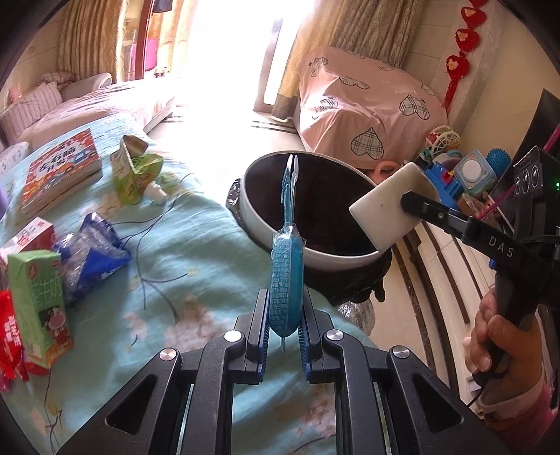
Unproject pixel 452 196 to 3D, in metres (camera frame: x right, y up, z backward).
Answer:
(0.796, 0.205, -0.774)

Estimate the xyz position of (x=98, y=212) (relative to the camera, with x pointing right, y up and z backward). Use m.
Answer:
(-0.226, 0.034, -0.191)

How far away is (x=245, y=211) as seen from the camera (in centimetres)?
21.8

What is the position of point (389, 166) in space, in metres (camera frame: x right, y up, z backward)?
(0.648, 0.448, -1.151)

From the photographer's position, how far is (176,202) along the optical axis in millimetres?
225

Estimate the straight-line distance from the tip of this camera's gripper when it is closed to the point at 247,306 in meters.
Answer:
0.052

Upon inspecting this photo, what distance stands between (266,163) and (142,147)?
0.187 m

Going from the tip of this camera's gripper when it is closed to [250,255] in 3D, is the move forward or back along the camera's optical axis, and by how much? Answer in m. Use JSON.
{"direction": "forward", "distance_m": 0.066}

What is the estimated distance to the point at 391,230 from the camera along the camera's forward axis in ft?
0.571

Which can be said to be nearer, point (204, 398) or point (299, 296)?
point (204, 398)

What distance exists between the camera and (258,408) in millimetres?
116

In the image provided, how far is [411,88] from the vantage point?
0.953m

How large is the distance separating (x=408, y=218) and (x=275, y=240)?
0.129 metres

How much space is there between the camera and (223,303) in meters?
0.166

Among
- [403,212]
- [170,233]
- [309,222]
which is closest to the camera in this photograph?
[403,212]

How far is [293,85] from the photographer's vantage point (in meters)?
1.530

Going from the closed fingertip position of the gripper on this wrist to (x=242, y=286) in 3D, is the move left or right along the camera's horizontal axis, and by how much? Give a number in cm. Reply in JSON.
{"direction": "left", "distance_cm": 3.4}

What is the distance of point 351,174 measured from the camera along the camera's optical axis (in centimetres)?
32.1

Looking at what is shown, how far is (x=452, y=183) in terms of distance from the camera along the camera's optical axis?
774mm

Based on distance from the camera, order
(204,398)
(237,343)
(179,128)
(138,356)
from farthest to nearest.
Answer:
(179,128) → (138,356) → (237,343) → (204,398)

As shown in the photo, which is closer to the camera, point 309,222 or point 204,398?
point 204,398

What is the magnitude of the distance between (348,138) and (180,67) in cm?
292.7

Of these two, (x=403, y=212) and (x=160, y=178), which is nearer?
(x=403, y=212)

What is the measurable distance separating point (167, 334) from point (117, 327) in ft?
0.156

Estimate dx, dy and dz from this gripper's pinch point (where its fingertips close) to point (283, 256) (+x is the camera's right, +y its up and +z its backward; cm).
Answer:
(0.0, 2.7, 3.2)

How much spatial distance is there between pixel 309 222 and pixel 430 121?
3.791ft

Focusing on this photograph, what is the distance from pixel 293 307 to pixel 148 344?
128 millimetres
